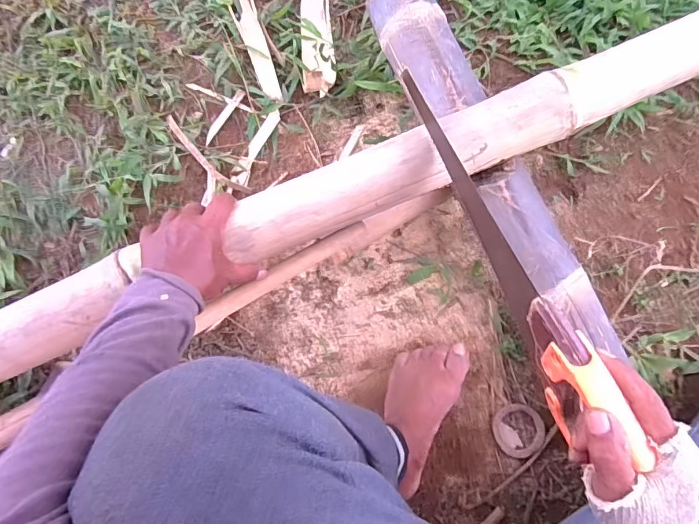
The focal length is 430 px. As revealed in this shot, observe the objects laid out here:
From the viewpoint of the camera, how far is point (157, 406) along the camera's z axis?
0.804 ft

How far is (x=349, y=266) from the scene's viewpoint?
0.674 metres

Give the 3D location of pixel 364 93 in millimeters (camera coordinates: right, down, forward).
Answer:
(26, -298, 751)

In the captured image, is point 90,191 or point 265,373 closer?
point 265,373

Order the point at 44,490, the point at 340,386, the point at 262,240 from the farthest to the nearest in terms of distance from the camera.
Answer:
1. the point at 340,386
2. the point at 262,240
3. the point at 44,490

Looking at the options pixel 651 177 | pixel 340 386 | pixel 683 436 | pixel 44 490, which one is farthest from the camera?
pixel 651 177

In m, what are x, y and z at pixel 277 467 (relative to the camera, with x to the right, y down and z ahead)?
(-0.042, 0.120, 0.257)

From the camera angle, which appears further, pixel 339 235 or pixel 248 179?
pixel 248 179

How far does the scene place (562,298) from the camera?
1.720ft

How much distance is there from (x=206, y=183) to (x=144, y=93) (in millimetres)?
195

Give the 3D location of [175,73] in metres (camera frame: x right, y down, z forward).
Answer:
(-0.303, -0.328, 0.741)

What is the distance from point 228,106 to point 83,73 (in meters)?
0.250

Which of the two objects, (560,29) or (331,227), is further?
(560,29)

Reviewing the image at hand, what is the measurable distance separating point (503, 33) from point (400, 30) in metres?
0.287

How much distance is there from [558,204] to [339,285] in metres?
0.380

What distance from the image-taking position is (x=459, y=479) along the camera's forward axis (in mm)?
597

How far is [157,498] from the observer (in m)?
0.219

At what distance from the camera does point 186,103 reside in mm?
730

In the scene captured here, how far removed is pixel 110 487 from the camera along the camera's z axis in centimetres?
22.3

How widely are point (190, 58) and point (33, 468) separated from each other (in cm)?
68.7

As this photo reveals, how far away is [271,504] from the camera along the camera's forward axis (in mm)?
247

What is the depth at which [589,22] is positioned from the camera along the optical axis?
29.56 inches

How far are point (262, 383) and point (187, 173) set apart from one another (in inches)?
19.77
